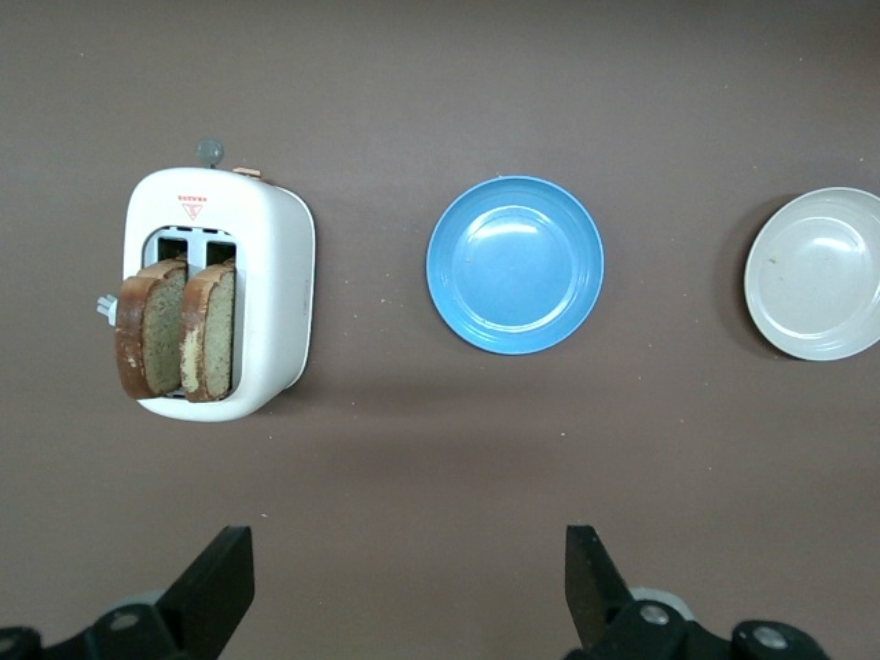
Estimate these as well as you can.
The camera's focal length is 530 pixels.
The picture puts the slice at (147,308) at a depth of 39 centimetres.
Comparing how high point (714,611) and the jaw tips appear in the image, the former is lower.
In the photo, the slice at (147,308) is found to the left of the gripper.
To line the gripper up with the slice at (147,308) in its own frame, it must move 6 centimetres up.
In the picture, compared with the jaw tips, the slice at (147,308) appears higher.
